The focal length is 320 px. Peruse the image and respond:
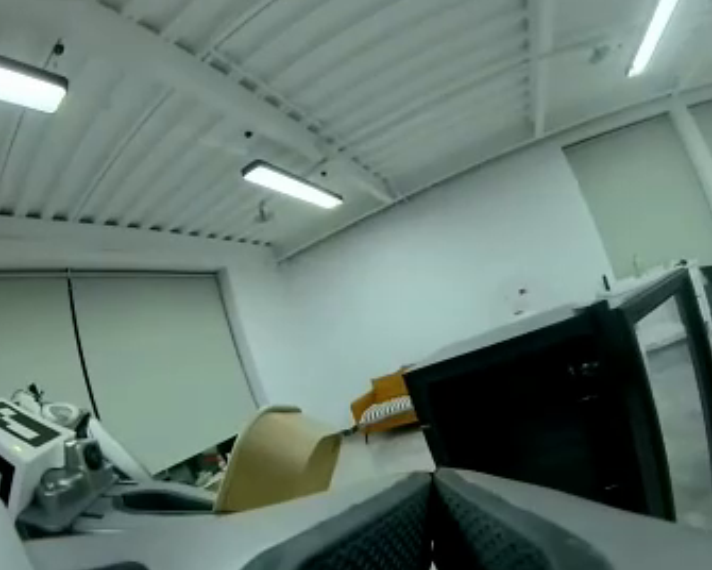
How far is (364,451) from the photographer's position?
3451mm

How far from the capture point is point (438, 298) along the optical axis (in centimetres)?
378.0

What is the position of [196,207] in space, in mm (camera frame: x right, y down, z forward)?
(-1618, -778, 3219)

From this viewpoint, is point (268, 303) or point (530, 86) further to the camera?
point (268, 303)

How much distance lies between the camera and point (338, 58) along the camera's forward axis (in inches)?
78.30

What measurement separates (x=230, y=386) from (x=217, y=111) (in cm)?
293.2

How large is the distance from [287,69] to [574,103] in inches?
123.25

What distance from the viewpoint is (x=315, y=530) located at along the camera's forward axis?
0.064m

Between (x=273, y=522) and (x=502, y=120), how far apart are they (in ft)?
12.973

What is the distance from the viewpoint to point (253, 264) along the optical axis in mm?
4477

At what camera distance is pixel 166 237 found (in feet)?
11.325

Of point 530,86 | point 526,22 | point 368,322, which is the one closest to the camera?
point 526,22

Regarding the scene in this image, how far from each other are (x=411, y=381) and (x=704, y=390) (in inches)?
27.10

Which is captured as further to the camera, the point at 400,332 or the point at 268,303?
the point at 268,303

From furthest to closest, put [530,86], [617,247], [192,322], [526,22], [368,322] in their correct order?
[368,322] → [192,322] → [617,247] → [530,86] → [526,22]

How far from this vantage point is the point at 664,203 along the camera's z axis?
2601 mm

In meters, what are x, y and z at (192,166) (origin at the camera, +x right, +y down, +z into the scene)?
(-1.389, -0.976, 2.623)

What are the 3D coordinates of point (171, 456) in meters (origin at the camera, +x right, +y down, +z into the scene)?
(-1.909, 1.622, 2.880)

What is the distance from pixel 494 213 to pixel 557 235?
2.609 ft

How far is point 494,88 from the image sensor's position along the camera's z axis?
2582mm

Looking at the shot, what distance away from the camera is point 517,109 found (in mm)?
2974

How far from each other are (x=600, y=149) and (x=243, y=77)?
12.359 feet

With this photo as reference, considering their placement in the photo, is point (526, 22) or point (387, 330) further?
point (387, 330)
